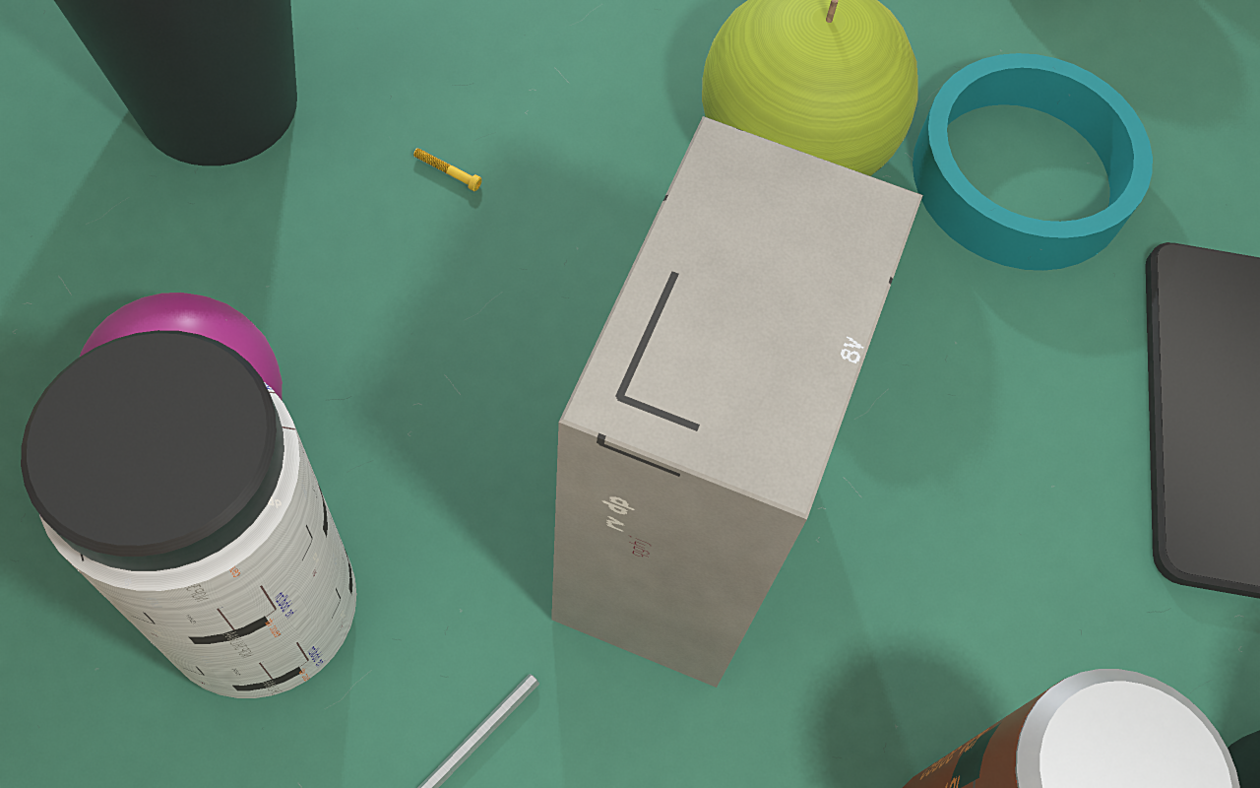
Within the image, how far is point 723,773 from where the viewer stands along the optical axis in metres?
0.420

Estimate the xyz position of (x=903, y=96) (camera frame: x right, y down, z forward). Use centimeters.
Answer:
(10.1, -11.0, 47.4)

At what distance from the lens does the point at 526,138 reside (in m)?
0.528

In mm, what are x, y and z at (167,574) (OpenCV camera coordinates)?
(-112, 44, 310)

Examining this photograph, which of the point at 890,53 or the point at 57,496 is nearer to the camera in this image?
the point at 57,496

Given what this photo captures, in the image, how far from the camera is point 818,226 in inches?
12.64

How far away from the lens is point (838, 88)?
1.509 ft

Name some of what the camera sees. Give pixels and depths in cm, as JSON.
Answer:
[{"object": "bolt", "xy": [449, 169], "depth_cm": 51.3}]

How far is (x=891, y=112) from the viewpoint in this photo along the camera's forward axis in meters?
0.472

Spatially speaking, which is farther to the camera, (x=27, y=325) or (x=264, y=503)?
(x=27, y=325)

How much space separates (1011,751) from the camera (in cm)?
30.4

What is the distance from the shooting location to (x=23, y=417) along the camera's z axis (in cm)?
45.9

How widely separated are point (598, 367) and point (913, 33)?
33.5 centimetres

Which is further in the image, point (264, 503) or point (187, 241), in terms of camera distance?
point (187, 241)

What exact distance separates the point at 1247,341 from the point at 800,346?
277 millimetres

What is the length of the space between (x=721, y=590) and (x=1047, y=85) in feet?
0.997

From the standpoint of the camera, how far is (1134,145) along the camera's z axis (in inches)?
20.33

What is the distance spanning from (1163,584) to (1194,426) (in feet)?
0.207
